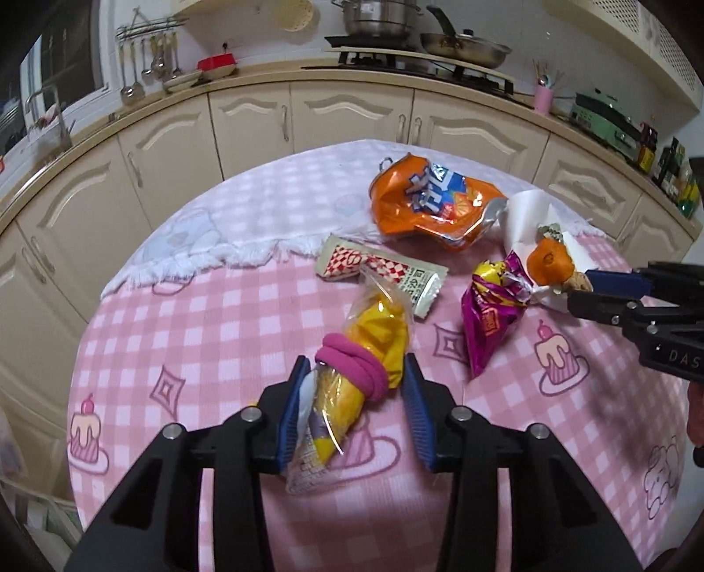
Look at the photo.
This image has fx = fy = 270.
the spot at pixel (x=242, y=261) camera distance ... 17.3 centimeters
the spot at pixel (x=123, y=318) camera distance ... 13.9 centimeters
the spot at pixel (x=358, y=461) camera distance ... 10.2 centimeters
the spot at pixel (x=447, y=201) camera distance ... 19.6 centimeters
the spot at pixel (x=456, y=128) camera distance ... 62.5 centimeters
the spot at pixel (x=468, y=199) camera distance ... 19.2 centimeters
